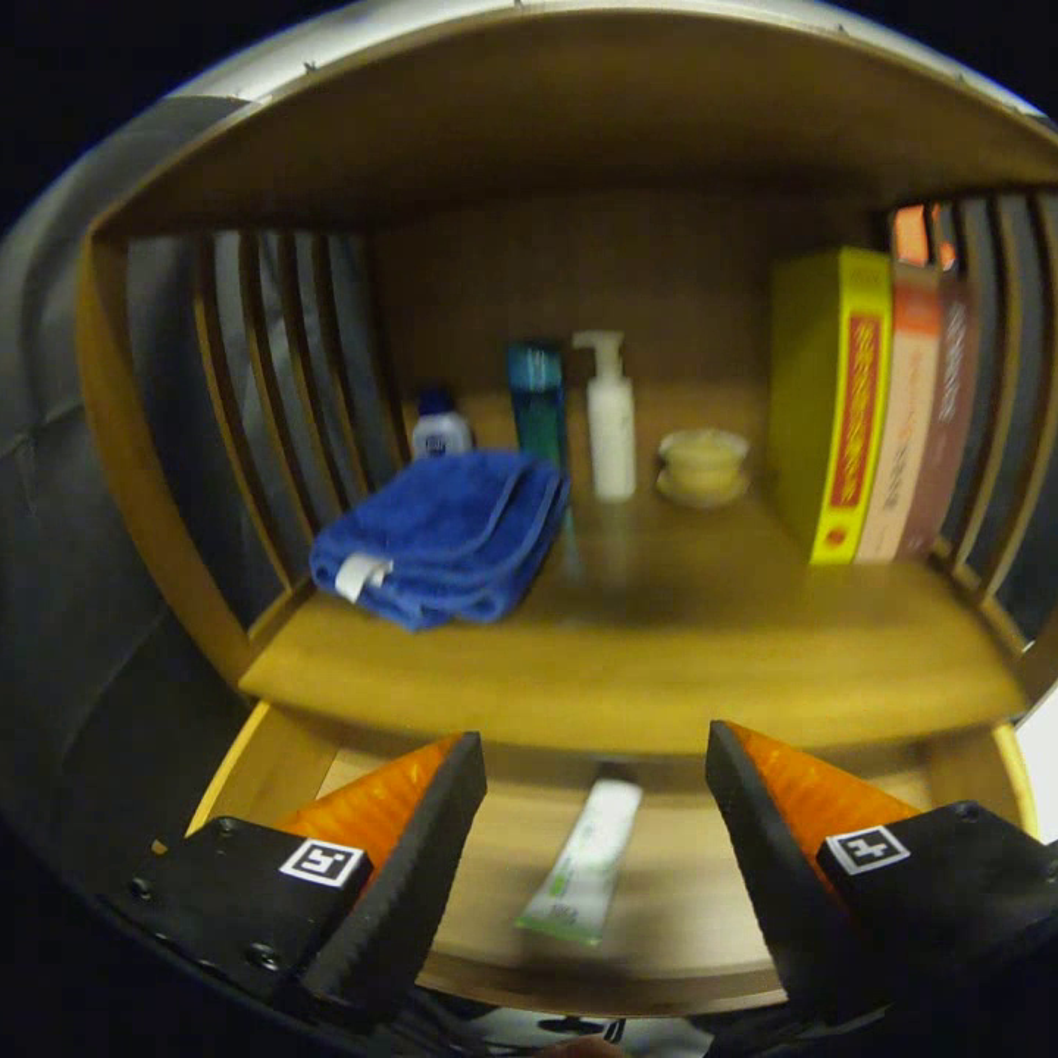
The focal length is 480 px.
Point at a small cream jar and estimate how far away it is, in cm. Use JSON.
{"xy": [703, 465], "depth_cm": 42.0}
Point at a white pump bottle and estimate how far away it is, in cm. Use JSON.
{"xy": [609, 415], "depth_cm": 43.7}
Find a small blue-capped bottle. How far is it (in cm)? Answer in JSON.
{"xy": [440, 426], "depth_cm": 47.7}
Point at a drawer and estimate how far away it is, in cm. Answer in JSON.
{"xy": [667, 897], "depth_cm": 23.9}
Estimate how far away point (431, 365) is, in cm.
46.9
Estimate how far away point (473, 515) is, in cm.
33.8
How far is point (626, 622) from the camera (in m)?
0.323
